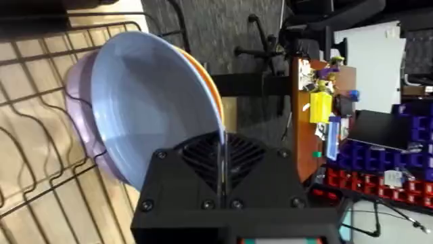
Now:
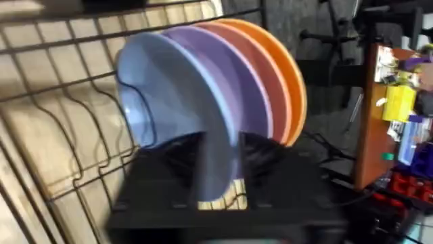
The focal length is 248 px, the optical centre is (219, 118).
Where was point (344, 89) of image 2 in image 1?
[279, 98]
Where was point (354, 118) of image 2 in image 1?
[289, 124]
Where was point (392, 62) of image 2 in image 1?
[310, 72]
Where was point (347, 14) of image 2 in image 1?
[274, 32]
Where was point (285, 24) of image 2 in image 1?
[220, 41]
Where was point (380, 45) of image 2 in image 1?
[300, 58]
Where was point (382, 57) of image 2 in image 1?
[302, 68]
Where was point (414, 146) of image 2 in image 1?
[337, 143]
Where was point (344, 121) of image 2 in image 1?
[282, 127]
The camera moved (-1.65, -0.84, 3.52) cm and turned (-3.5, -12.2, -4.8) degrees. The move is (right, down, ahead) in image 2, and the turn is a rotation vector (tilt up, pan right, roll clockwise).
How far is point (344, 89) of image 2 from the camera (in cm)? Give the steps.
In image 1: (279, 98)
Lens distortion: small
Corrected for the turn = (279, 98) rotated by (3.5, 12.2, 4.8) degrees = (342, 88)
Disparity in x = 342 - 344 = -2 px, too small to triangulate
Estimated depth ≈ 263.6 cm
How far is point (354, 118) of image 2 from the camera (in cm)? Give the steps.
In image 1: (289, 124)
Lens distortion: small
Corrected for the turn = (289, 124) rotated by (3.5, 12.2, 4.8) degrees = (350, 117)
Disparity in x = 350 - 354 = -4 px, too small to triangulate
Estimated depth ≈ 287.3 cm
